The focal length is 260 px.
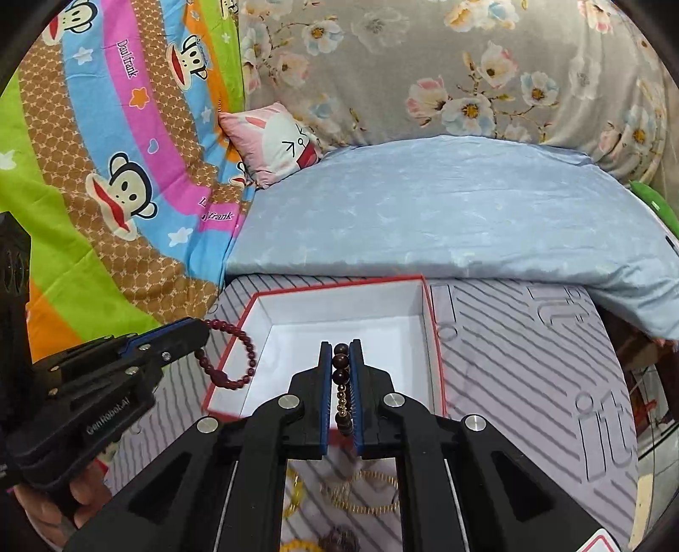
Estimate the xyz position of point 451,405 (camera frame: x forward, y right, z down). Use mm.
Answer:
(235, 114, 124)

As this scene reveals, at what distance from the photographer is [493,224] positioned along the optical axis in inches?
16.37

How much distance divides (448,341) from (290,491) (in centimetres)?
24.7

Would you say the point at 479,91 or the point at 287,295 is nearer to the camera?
the point at 287,295

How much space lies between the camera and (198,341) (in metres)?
0.145

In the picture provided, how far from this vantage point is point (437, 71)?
684 mm

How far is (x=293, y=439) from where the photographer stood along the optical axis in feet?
0.212

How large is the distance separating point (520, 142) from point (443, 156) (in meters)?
0.403

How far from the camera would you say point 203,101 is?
60.2 cm

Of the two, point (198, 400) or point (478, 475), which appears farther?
point (198, 400)

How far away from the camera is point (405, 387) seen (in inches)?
10.44

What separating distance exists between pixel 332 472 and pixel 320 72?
1194 mm

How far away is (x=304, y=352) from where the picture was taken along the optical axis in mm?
336

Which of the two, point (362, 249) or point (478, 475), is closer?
point (478, 475)

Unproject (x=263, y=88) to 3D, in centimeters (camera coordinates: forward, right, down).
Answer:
(86.9, -33.6, -85.3)

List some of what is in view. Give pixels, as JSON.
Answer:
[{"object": "thin gold chain", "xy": [365, 493]}, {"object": "dark bead bracelet", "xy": [342, 382]}]

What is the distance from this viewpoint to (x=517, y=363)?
0.244 m

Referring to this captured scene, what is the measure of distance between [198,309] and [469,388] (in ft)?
1.593
